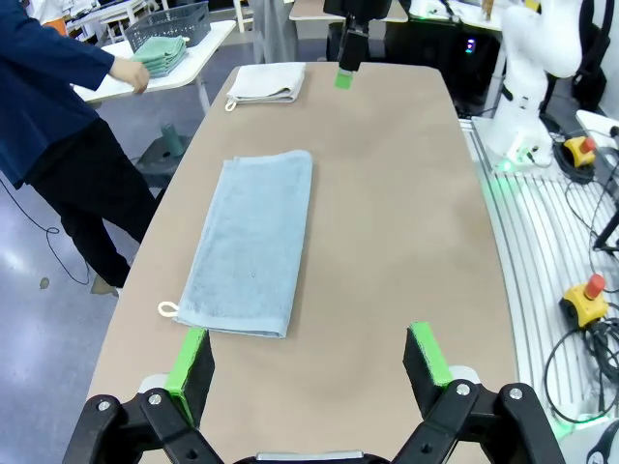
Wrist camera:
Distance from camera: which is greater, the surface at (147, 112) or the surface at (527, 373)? the surface at (147, 112)
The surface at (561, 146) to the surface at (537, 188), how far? around 0.204 meters
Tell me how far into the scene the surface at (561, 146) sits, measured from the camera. around 0.815 meters
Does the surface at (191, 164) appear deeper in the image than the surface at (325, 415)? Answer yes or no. yes
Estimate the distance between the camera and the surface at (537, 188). around 0.774 meters
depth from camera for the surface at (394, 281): around 0.496 meters
